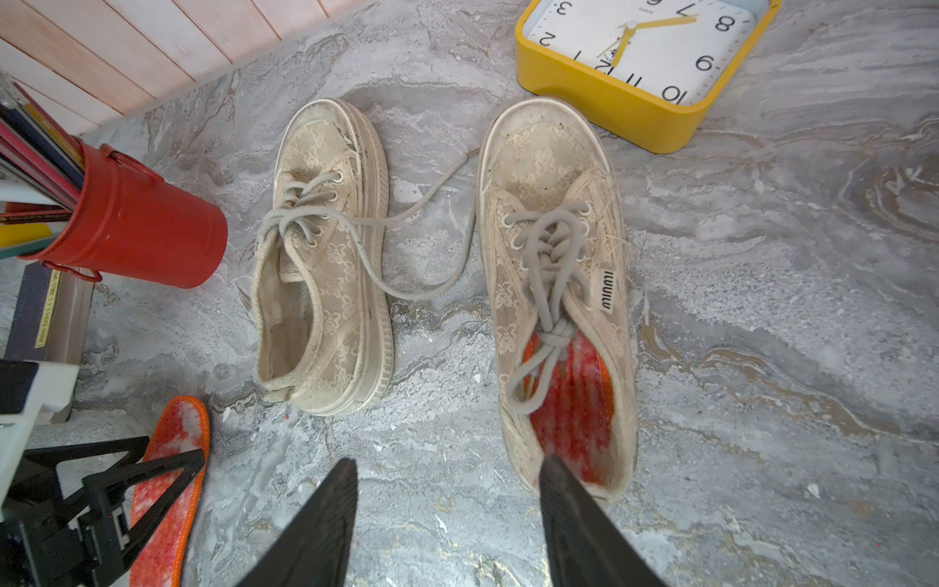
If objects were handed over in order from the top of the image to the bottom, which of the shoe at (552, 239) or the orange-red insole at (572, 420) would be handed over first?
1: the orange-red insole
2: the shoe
2
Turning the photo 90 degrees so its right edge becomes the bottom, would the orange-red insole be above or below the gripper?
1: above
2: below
2
